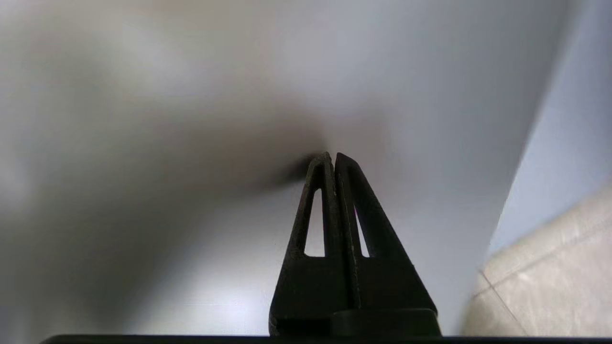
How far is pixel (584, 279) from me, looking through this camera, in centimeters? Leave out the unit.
83.0

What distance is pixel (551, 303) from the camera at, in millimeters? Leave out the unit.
857

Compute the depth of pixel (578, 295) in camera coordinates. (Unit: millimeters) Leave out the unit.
827

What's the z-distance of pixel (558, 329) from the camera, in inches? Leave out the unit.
32.6

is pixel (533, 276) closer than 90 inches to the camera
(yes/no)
yes

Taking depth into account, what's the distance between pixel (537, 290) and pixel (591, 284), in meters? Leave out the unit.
0.121

